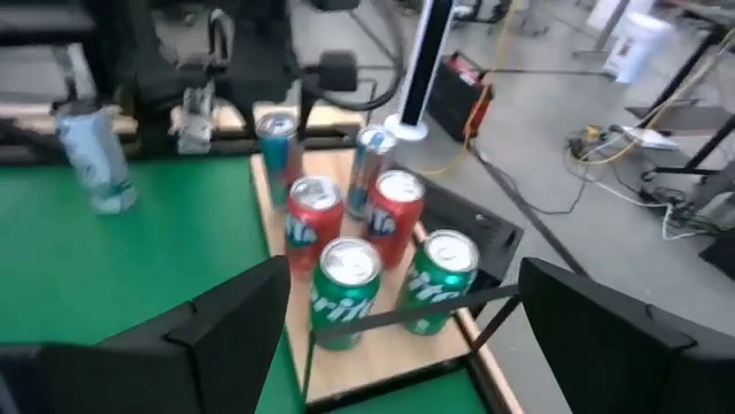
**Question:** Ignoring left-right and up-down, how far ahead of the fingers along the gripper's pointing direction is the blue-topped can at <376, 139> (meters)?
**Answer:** 0.377 m

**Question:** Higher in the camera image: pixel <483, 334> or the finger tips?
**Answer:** the finger tips

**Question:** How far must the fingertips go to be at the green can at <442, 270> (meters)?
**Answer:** 0.254 m

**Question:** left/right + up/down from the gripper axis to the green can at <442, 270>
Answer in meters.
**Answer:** right 0.056 m, down 0.125 m

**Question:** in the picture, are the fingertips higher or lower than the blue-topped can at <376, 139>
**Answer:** lower

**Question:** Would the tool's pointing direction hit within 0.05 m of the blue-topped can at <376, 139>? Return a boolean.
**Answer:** true

